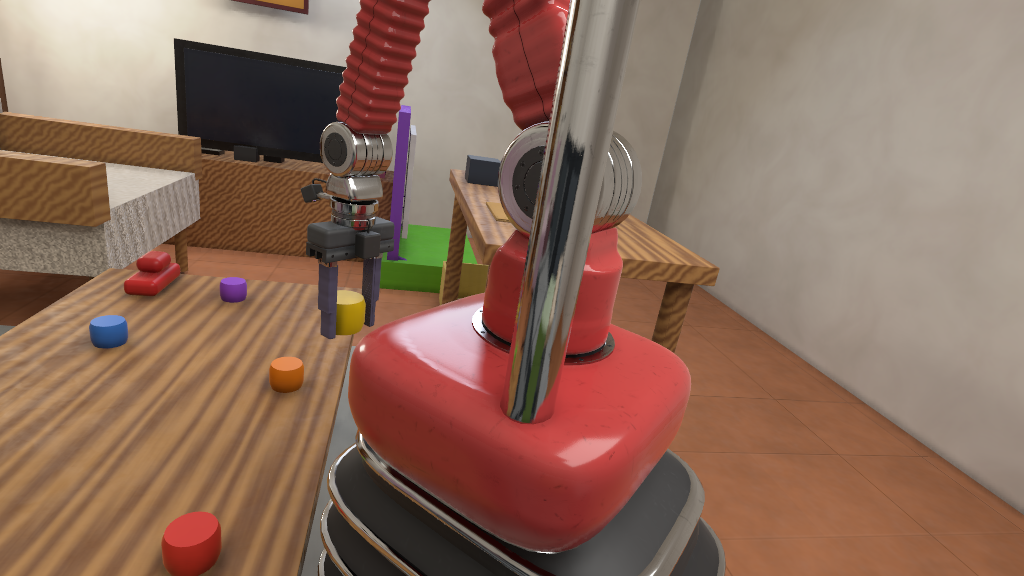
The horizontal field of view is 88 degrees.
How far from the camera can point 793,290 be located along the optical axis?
10.100 ft

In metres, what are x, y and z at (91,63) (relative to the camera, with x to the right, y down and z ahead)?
(-2.716, -1.450, 3.453)

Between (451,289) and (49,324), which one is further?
(451,289)

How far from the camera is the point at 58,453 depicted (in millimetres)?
861

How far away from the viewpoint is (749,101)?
362.4 cm

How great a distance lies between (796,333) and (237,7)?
4.01 meters

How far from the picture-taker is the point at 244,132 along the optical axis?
3.08 metres

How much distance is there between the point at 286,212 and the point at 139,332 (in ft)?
6.67

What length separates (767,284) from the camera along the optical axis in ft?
10.81

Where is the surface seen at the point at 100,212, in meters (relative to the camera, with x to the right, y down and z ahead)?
(-1.393, -0.256, 1.810)

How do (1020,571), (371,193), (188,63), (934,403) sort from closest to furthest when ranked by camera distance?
(371,193) → (1020,571) → (934,403) → (188,63)

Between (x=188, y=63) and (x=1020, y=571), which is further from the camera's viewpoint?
(x=188, y=63)

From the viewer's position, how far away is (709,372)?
261.3 cm

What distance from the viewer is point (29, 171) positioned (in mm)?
1700

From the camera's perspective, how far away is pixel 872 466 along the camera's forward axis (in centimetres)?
204.4

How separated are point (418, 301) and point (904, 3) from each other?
2782 millimetres

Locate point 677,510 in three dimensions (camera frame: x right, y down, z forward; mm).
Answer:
(197, 265, 636)

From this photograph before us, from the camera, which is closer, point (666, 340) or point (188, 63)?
point (666, 340)

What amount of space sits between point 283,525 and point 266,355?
54.2 cm

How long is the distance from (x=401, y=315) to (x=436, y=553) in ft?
7.01

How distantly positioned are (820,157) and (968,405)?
57.74 inches

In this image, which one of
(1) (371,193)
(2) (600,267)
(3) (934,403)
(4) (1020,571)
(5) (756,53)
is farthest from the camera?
(5) (756,53)

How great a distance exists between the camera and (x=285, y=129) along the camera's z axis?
3.11m
